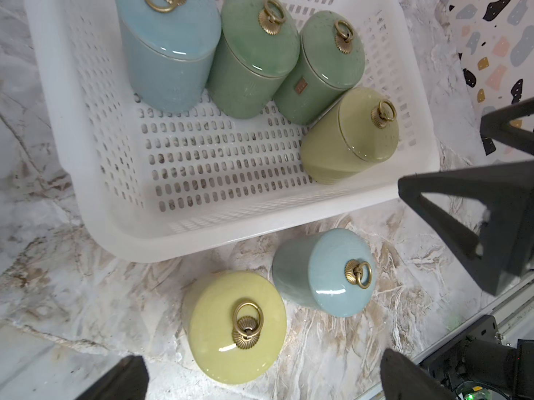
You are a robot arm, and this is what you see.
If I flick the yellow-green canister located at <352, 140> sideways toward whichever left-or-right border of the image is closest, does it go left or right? right
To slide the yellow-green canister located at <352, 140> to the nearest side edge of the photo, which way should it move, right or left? right
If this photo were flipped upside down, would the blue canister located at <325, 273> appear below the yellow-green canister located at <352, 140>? no
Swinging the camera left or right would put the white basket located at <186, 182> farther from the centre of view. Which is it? right
